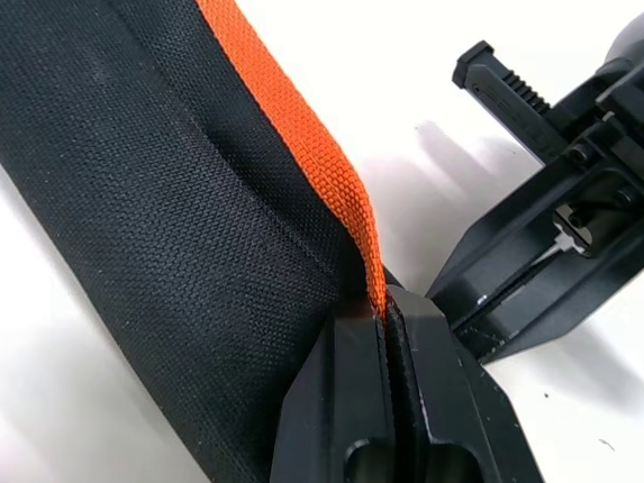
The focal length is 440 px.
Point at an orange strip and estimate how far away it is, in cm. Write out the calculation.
Location: (305, 136)
Edge pixels: (290, 151), (327, 130)
Apparent size = sqrt((327 - 290)^2 + (151 - 130)^2) = 43 px
True size ≈ 1.0 cm
Distance from the camera = focal length * true size / apparent size = 440 * 1.0 / 43 = 10.2 cm
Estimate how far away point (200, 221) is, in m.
0.095
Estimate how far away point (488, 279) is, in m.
0.106
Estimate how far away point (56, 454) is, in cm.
9.0
